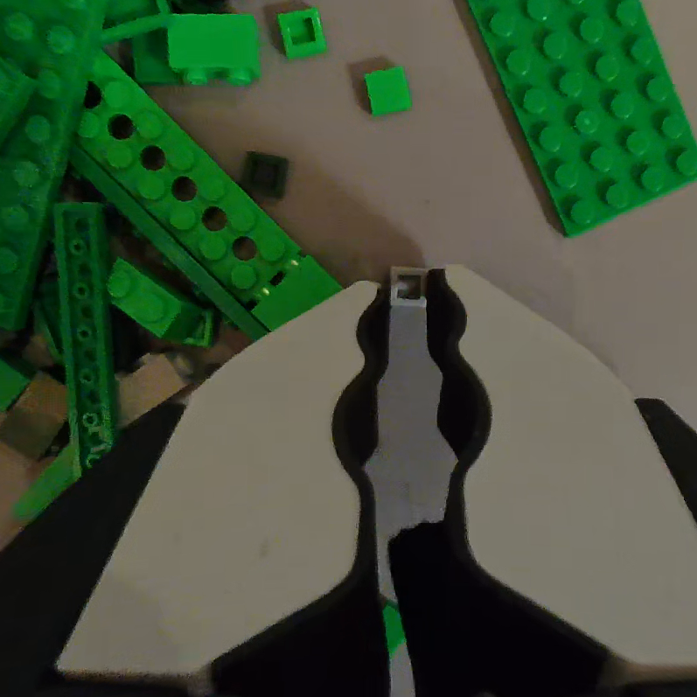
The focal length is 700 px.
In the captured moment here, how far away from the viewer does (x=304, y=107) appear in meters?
0.143

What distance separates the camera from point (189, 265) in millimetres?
139

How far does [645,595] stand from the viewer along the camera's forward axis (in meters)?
0.068

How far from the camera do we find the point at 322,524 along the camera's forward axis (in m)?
0.079
